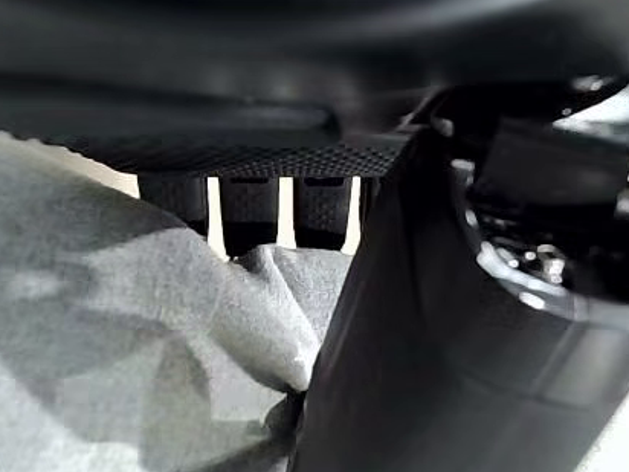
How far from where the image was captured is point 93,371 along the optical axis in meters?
0.087

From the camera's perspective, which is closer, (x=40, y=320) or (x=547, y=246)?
(x=547, y=246)

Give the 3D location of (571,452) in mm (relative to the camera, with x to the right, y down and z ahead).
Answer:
(35, 29, 64)

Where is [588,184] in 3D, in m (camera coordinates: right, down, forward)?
(0.037, -0.007, 0.063)

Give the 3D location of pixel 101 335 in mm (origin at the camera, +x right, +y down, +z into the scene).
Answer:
(-41, 19, 89)

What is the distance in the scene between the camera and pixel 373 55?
5.5cm

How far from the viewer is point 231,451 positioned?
89mm

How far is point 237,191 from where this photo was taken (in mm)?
122

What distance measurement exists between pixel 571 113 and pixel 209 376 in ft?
0.248

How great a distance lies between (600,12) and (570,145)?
0.051 ft

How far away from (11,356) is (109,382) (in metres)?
0.019

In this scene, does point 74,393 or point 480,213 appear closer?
point 480,213

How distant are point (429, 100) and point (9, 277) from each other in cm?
8.5

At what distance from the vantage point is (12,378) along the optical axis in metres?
0.084

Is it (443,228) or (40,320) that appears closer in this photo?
(443,228)

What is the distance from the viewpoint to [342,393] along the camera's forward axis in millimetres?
77

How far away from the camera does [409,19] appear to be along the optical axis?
5.2 centimetres

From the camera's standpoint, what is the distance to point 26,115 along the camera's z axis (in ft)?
0.214

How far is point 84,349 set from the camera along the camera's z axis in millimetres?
88

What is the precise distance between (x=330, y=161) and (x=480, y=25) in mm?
41
